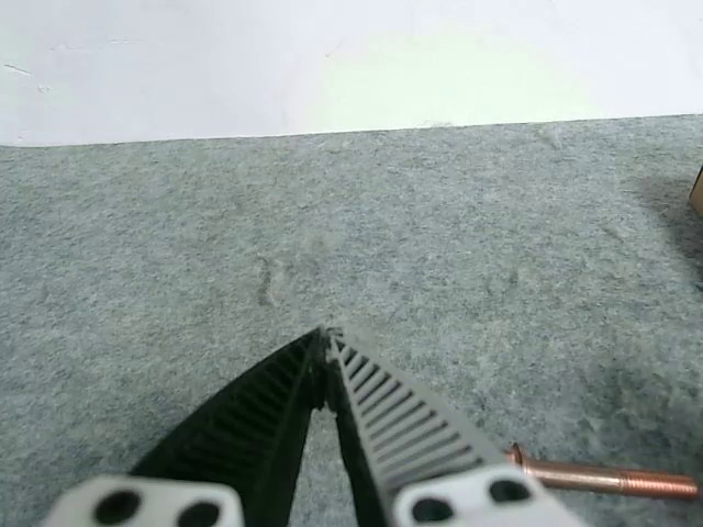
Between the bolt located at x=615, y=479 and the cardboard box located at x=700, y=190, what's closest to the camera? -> the bolt
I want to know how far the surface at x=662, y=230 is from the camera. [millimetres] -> 309mm
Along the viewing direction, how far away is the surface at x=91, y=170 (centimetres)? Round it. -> 43cm
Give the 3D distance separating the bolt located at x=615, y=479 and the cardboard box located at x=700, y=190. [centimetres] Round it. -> 22cm
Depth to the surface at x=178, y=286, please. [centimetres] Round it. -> 31cm
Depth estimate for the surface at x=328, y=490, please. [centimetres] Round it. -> 20cm
